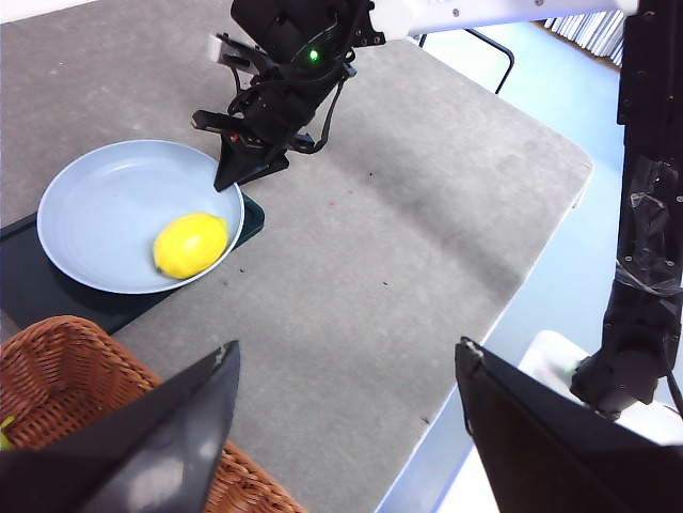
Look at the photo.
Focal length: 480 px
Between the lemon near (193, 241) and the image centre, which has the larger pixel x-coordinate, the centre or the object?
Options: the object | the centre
the centre
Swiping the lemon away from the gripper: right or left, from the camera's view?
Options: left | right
left
